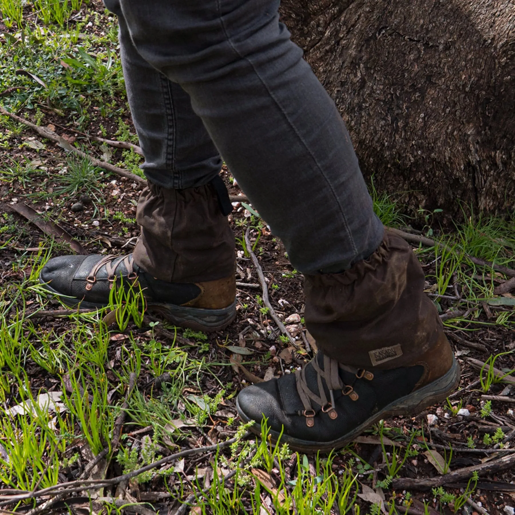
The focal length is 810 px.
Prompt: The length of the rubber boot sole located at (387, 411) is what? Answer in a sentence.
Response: Measured along its longest side, the rubber boot sole located at (387, 411) is about 25.4 cm.

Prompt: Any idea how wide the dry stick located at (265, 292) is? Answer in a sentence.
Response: From the image, the width of the dry stick located at (265, 292) is estimated at 0.9 cm.

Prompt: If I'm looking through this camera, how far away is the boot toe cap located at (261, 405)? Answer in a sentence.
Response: The boot toe cap located at (261, 405) has a depth from the camera of 101.7 cm.

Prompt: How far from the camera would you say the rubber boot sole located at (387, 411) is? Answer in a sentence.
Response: The estimated depth of the rubber boot sole located at (387, 411) from the camera is 100.7 cm.

